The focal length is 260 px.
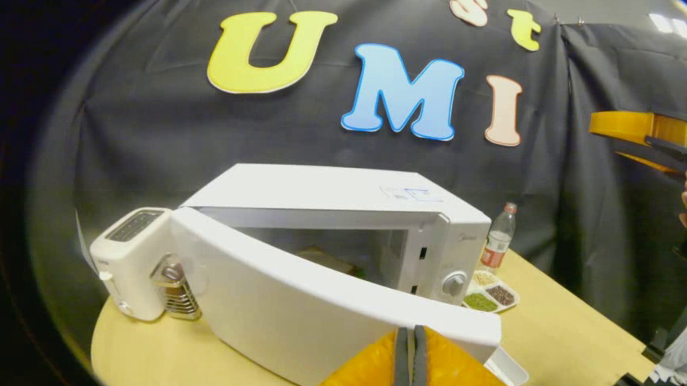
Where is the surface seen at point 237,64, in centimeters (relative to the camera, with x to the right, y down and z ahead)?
(-31.1, -39.5, 56.8)

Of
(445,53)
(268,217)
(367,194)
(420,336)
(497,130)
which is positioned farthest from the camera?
(497,130)

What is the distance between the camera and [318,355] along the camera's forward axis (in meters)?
0.185

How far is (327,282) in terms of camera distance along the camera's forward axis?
160 millimetres

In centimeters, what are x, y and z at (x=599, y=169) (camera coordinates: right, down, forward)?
(94.5, -14.2, 59.4)

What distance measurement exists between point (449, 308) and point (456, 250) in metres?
0.221

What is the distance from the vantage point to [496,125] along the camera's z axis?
0.762 m

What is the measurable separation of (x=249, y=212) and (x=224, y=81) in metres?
0.507

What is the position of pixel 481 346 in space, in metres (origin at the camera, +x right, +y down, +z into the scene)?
(0.078, 0.106, 0.110)

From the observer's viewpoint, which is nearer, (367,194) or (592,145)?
(367,194)

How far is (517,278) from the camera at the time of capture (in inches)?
21.35

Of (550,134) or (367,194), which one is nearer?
(367,194)

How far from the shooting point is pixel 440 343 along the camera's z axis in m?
0.100

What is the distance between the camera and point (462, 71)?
68.7cm

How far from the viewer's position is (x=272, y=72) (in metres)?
0.596

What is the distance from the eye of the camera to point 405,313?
0.135 m

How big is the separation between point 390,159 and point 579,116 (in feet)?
2.651

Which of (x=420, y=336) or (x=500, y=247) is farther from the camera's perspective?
(x=500, y=247)

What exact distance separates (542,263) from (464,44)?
108.4cm

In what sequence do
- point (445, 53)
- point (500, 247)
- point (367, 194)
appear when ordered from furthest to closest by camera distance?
point (445, 53) → point (500, 247) → point (367, 194)

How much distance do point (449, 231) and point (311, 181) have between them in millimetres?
247

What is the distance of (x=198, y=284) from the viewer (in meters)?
0.246

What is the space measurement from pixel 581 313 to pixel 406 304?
64.7cm
